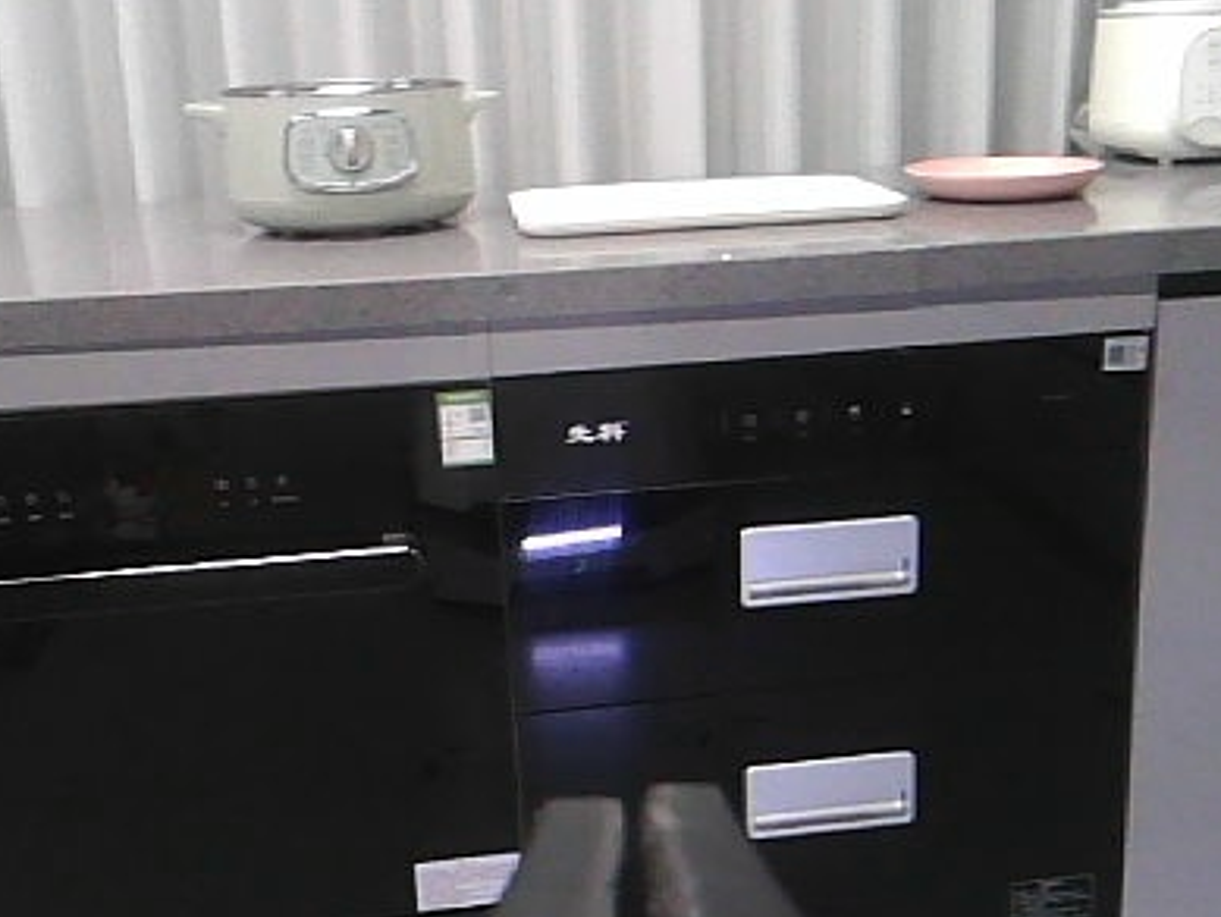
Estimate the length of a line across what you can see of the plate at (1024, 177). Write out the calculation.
Real size ≈ 17.6 cm
Opposite edges: (911, 177), (1093, 177)
Size in pixels = 1093 - 911 = 182 px
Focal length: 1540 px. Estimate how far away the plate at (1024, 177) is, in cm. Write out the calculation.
Distance = focal length · real size / size in pixels = 1540 · 17.6 / 182 = 148.9 cm
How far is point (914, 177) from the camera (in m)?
1.584
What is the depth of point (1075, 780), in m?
1.490
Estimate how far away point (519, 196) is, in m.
1.635
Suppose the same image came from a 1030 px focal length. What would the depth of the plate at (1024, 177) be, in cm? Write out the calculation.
Distance = focal length · real size / size in pixels = 1030 · 17.6 / 182 = 99.6 cm
